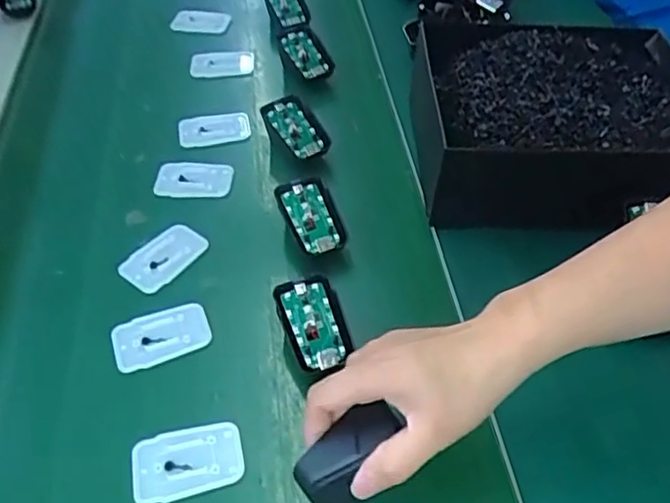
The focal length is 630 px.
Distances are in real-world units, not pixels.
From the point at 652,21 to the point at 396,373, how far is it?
2.756 feet

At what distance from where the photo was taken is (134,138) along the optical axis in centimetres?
60.9

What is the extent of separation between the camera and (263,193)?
58.5cm

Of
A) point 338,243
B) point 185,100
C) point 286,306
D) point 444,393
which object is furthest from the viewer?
point 185,100

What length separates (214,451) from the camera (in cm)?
41.1

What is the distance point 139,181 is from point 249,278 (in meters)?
0.175

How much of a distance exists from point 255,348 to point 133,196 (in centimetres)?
23.2

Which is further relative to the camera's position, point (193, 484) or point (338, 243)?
point (338, 243)

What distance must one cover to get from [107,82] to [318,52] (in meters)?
0.225

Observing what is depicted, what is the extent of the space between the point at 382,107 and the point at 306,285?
28.9cm

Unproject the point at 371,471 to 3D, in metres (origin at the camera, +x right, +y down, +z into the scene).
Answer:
(0.019, 0.117, 0.335)

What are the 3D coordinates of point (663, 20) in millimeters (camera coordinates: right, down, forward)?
(484, -340, 928)

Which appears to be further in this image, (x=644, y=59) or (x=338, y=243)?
(x=644, y=59)

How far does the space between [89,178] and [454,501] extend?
0.438m

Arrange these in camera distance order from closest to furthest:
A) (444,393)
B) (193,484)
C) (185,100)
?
(444,393), (193,484), (185,100)

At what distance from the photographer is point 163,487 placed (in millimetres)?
396

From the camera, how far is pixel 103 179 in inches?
23.91

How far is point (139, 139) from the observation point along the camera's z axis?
0.608m

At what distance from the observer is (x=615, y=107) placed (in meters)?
0.542

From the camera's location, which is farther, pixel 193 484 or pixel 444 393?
pixel 193 484

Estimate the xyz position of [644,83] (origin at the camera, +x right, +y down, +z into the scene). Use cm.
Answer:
(28.1, -15.2, 57.2)

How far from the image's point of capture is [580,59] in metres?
0.584

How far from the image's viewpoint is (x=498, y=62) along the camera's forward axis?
0.549 m
